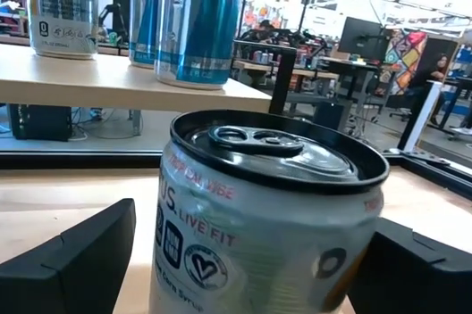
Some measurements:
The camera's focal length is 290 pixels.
Prompt: How far is the fingertip position from the can at x=265, y=227 in inches?
Response: 2.0

